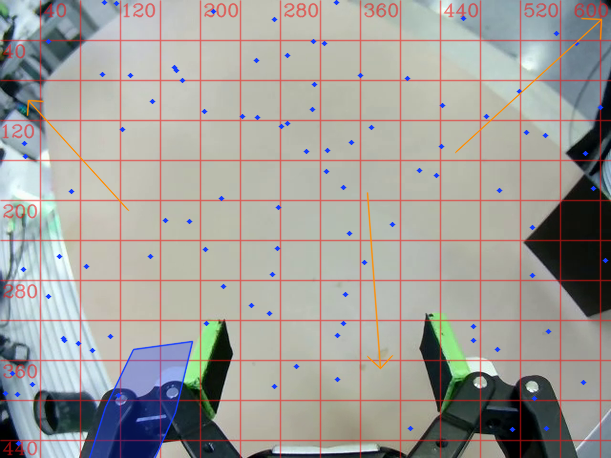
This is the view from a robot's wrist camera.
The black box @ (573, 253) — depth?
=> 23.8 centimetres from the camera.
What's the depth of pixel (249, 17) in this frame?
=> Maybe 52.7 centimetres.
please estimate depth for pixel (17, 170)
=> Somewhere near 61.0 centimetres.
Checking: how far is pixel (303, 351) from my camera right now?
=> Roughly 32.3 centimetres.
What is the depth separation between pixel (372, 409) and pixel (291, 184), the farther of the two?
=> I'd say 9.8 centimetres.
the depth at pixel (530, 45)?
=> 146.7 centimetres or so.
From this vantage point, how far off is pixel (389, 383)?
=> Roughly 29.5 centimetres.
